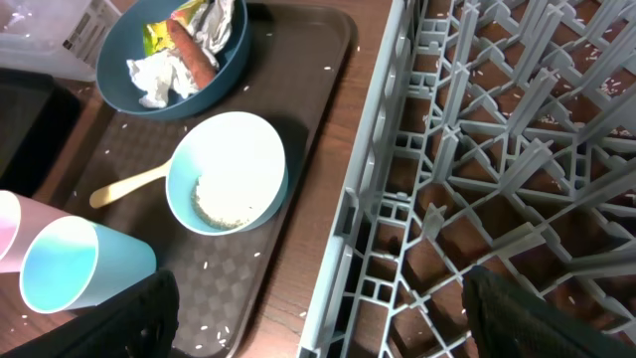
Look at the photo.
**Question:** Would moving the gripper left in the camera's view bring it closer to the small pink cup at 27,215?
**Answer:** Yes.

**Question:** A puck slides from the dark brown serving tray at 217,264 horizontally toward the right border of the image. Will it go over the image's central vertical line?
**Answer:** Yes.

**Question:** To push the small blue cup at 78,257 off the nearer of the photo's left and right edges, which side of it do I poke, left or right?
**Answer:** Right.

